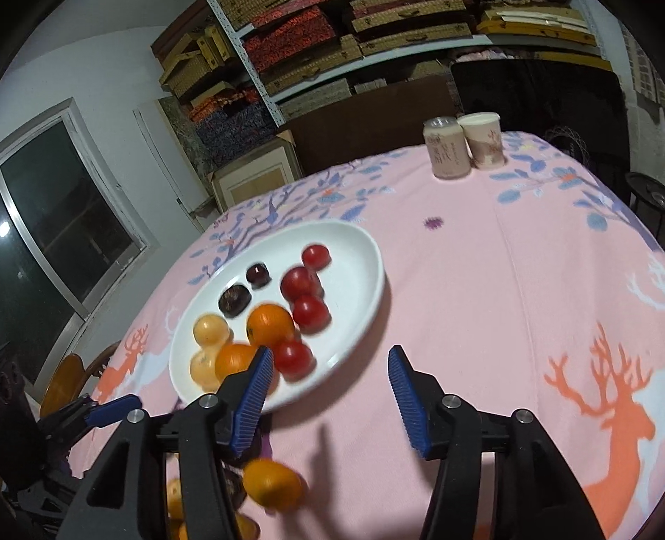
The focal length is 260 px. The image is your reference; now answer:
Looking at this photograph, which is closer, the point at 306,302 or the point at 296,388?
the point at 296,388

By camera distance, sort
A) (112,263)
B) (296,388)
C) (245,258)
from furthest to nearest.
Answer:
(112,263), (245,258), (296,388)

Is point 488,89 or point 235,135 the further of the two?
point 235,135

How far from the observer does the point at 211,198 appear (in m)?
1.577

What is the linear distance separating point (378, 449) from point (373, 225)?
27.1 cm

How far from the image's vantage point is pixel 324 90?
110.3 centimetres

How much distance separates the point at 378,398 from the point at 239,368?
10.2 centimetres

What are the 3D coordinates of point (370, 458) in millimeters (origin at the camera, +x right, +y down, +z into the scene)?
(24, 118, 132)

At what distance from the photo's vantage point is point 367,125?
44.22 inches

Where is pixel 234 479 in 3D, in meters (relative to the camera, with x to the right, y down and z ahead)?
(-0.073, 0.152, 0.135)

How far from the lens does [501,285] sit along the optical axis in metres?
0.187

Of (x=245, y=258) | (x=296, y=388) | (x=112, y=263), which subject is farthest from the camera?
(x=112, y=263)

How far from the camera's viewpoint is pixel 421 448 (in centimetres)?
6.2

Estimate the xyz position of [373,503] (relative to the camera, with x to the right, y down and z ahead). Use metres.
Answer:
(0.024, 0.137, 0.107)

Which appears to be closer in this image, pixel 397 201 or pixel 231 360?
pixel 231 360

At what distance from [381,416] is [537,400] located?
4.18 inches

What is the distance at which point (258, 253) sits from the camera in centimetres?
35.7

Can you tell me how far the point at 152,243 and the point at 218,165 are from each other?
0.708 metres

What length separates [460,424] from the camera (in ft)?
0.202

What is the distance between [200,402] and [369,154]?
1316mm

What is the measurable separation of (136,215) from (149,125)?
580mm

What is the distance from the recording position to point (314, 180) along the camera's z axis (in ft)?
1.911

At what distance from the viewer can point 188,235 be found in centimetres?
143.8
